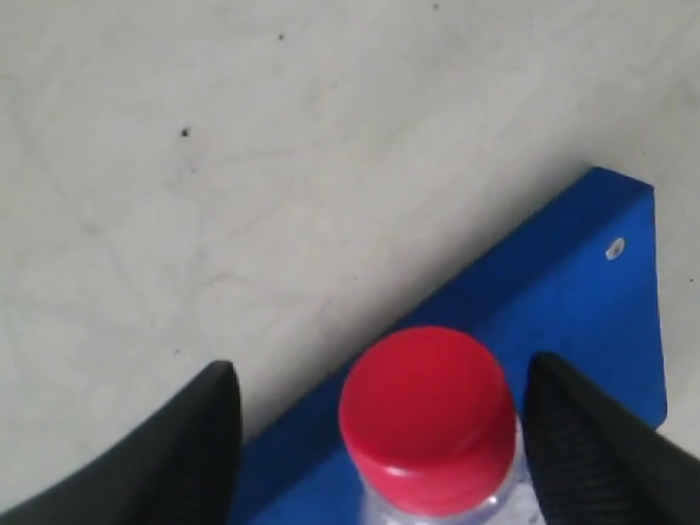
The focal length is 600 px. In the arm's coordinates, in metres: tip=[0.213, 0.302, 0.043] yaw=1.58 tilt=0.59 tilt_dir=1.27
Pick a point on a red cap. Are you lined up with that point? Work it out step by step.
Red cap: pixel (425, 417)
Going straight down, the gripper lands at: (393, 408)
Offset right in the picture ≈ -0.003 m
Offset up in the picture ≈ 0.012 m
Picture right, in the arm's axes = (cos(yaw), sin(yaw)) = (cos(1.58), sin(1.58)) = (-0.009, 1.000)
Picture up, in the arm's axes = (-sin(yaw), cos(yaw)) = (-1.000, -0.009)
Move = offset right × picture right + offset up × picture up = -0.003 × (-0.009, 1.000) + 0.012 × (-1.000, -0.009) = (-0.012, -0.003) m
Goal = tip + move = (0.213, 0.302) + (-0.012, -0.003) = (0.201, 0.299) m
Distance to move = √((-0.012)² + (-0.003)²) = 0.012 m
Lined up (within 0.02 m)? 0.012 < 0.02, so yes
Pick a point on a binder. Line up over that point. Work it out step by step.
Binder: pixel (582, 290)
Going straight down, the gripper lands at: (393, 408)
Offset right in the picture ≈ 0.087 m
Offset up in the picture ≈ -0.016 m, ignoring height (the point only appears above the landing spot because of the viewpoint)
Picture right, in the arm's axes = (cos(yaw), sin(yaw)) = (cos(1.58), sin(1.58)) = (-0.009, 1.000)
Picture up, in the arm's axes = (-sin(yaw), cos(yaw)) = (-1.000, -0.009)
Move = offset right × picture right + offset up × picture up = 0.087 × (-0.009, 1.000) + (-0.016) × (-1.000, -0.009) = (0.015, 0.087) m
Goal = tip + move = (0.213, 0.302) + (0.015, 0.087) = (0.228, 0.389) m
Distance to move = √(0.015² + 0.087²) = 0.088 m
Already lined up (within 0.02 m)? 0.088 ≥ 0.02, so no
